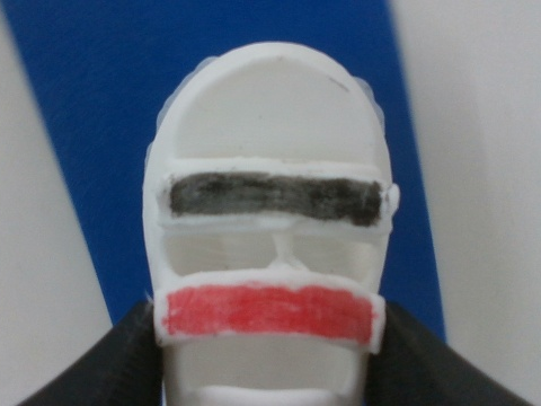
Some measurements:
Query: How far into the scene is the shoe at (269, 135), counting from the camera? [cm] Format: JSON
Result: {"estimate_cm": 10.1}
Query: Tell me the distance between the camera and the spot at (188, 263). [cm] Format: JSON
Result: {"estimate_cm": 10.0}
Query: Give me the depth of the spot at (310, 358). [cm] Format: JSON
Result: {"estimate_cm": 9.8}
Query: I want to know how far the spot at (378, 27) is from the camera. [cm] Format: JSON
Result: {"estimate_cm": 14.6}
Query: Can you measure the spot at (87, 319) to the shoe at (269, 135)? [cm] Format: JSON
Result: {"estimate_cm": 10.6}
